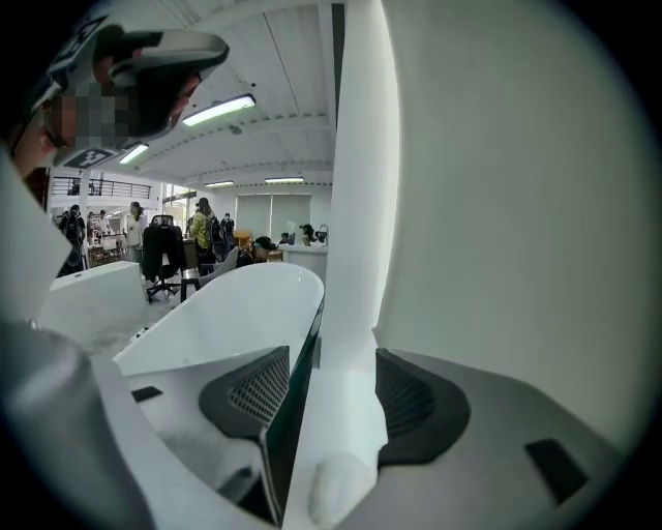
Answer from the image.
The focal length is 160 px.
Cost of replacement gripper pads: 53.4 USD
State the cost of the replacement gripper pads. The replacement gripper pads cost 53.4 USD.
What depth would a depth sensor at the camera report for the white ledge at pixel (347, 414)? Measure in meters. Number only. 0.355
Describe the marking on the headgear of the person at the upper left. It has black-and-white square marker patterns on it.
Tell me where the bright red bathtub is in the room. The tub is white, not red; it's just beyond the gripper.
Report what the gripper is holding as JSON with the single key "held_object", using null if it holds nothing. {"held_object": null}
